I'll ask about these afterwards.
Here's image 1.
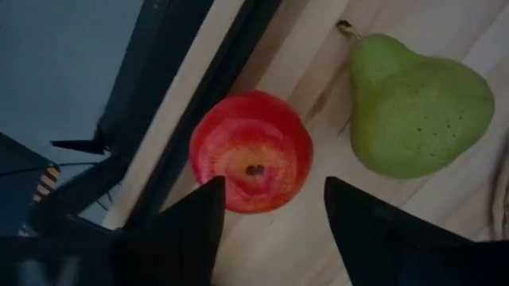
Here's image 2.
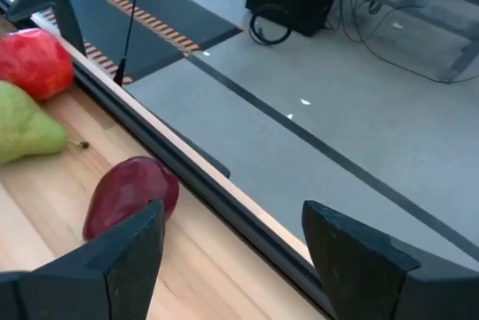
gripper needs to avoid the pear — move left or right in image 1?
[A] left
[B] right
[A]
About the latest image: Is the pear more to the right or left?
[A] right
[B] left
[B]
